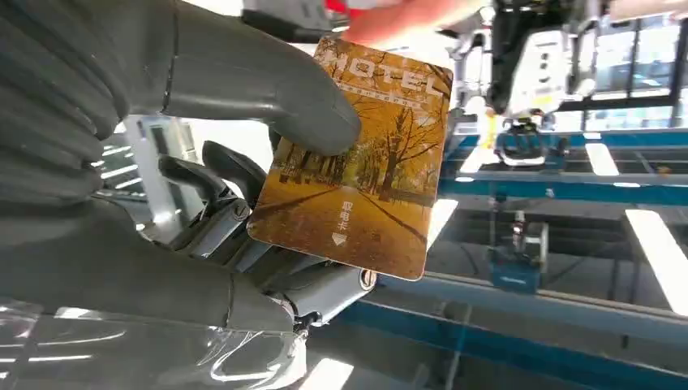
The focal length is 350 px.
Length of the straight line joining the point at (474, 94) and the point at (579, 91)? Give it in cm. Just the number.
57.7
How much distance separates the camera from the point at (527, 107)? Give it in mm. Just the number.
1690
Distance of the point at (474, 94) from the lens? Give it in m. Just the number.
1.726
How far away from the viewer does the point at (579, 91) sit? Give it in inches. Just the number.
70.6
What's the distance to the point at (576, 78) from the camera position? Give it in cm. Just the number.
175.5
